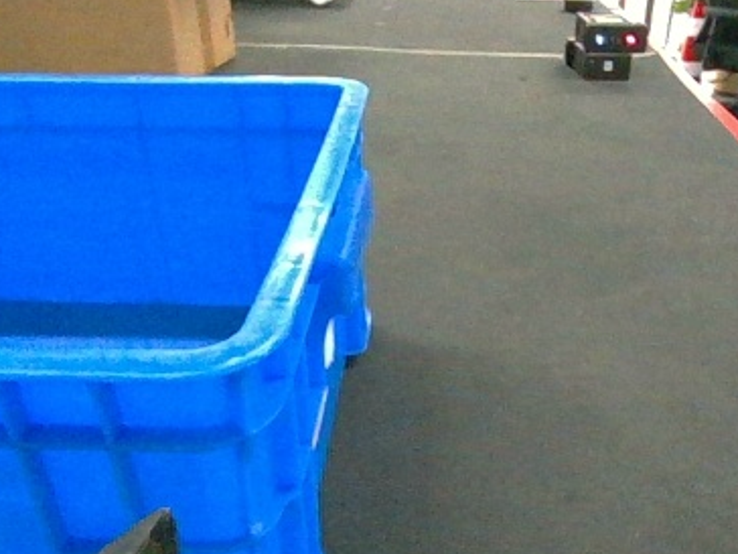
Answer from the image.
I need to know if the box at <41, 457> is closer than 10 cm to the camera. no
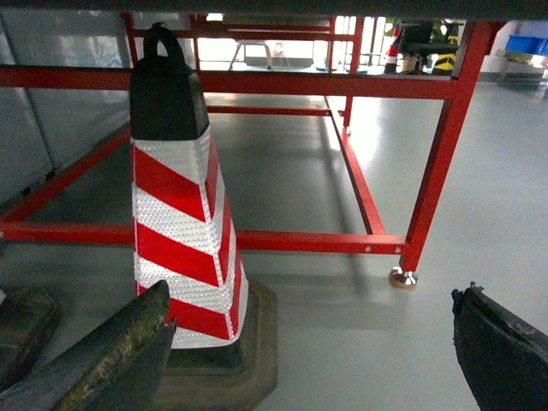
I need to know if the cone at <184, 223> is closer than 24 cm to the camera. no
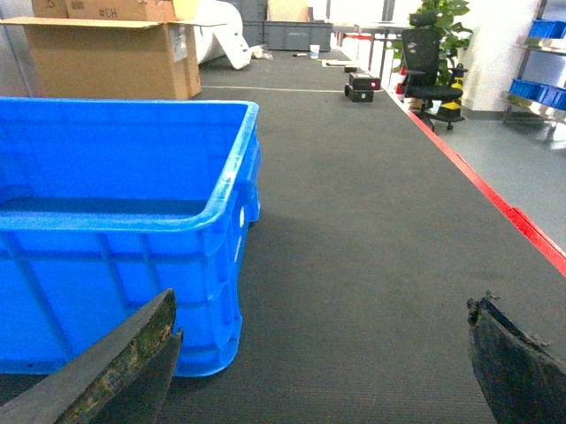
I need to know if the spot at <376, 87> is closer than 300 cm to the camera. yes
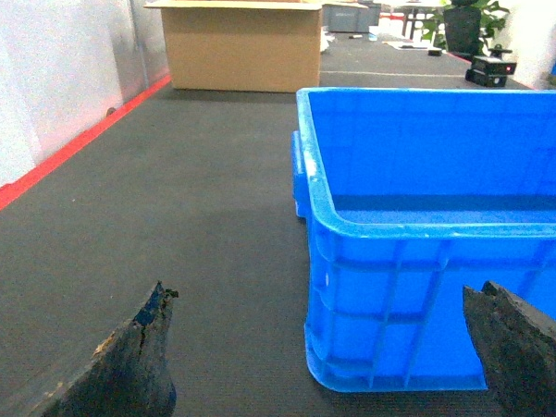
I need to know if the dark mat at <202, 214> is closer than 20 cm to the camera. no
